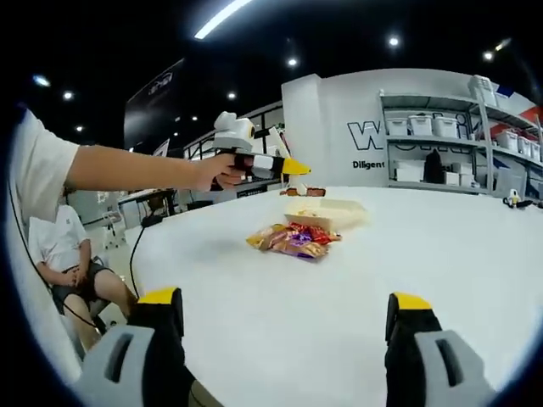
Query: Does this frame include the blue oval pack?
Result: no
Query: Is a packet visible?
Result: yes
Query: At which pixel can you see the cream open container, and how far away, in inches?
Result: (328, 212), 19.2 in
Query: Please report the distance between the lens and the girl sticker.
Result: I can't answer that: there isn't a girl sticker in the photo.
